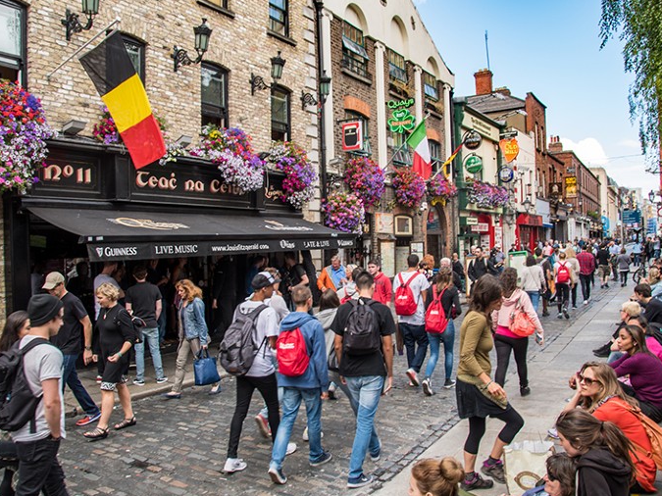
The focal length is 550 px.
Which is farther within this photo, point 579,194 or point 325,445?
point 579,194

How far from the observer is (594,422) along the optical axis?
10.6 ft

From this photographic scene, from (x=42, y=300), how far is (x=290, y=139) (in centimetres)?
1100

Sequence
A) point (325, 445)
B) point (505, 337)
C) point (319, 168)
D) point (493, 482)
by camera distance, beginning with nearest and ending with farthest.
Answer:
point (493, 482)
point (325, 445)
point (505, 337)
point (319, 168)

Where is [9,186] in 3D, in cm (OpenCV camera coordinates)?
(-454, -86, 777)

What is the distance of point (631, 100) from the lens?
11.8m

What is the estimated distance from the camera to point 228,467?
202 inches

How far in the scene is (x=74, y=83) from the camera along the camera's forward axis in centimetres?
939

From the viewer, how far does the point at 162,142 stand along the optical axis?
8906 millimetres

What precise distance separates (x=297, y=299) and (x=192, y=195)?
6.91 metres

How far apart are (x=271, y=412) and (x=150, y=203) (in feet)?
20.6

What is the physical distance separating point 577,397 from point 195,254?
6.75 metres

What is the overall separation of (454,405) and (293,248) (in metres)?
5.75

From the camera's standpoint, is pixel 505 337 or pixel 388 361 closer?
pixel 388 361

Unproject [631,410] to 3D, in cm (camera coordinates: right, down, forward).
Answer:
(220, 119, 410)

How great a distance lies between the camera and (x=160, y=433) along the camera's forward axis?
636 centimetres

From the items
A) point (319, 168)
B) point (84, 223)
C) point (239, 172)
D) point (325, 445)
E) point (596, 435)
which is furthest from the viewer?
point (319, 168)

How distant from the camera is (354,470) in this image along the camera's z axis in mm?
4775

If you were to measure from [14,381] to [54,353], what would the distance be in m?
0.33

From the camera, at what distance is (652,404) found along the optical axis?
5433mm

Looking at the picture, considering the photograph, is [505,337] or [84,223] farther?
[84,223]

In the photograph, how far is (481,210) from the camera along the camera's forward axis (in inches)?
1057

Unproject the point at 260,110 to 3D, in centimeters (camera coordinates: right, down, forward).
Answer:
(-170, -332, 1333)
